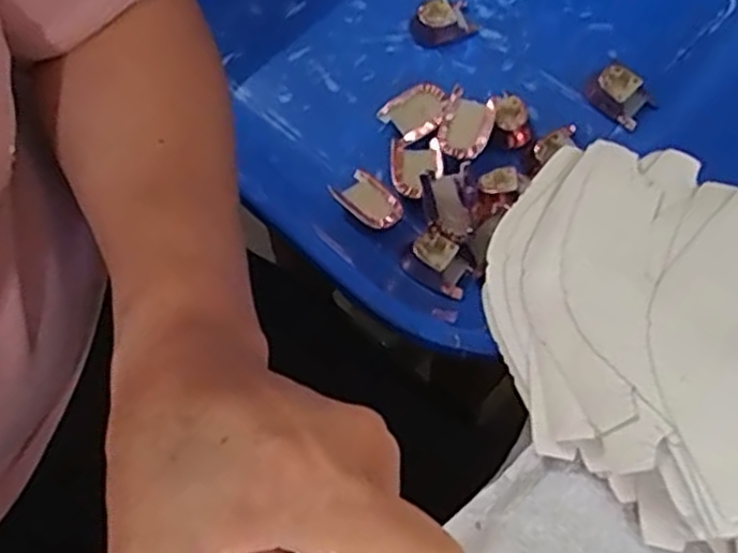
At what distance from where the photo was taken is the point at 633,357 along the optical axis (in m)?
0.263

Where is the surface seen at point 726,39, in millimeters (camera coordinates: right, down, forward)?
(325, -216, 697)

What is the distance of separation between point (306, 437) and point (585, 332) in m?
0.129

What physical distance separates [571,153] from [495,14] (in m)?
0.395

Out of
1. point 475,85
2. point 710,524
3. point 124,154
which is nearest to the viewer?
point 710,524

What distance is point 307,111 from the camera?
25.43 inches

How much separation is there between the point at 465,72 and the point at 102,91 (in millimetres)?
428

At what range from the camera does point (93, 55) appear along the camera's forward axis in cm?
27.6

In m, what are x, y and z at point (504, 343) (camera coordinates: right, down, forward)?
(0.052, 0.026, 0.296)

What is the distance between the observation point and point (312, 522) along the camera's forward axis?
179 mm

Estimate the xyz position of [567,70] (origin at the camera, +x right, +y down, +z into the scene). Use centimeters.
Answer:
(17.0, -17.6, 65.6)

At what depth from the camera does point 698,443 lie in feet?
0.805

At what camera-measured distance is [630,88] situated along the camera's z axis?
0.622 metres

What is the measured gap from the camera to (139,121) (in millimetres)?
273

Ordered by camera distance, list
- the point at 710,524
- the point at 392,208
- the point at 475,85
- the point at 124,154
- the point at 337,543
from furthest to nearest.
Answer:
the point at 475,85 → the point at 392,208 → the point at 124,154 → the point at 710,524 → the point at 337,543

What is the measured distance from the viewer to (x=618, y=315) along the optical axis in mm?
273

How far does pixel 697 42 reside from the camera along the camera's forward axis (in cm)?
67.1

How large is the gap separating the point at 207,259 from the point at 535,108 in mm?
440

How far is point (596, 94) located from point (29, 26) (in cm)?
46.9

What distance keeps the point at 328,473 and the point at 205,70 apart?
0.609ft

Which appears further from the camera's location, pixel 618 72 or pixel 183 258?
pixel 618 72

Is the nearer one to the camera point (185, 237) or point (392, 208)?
point (185, 237)
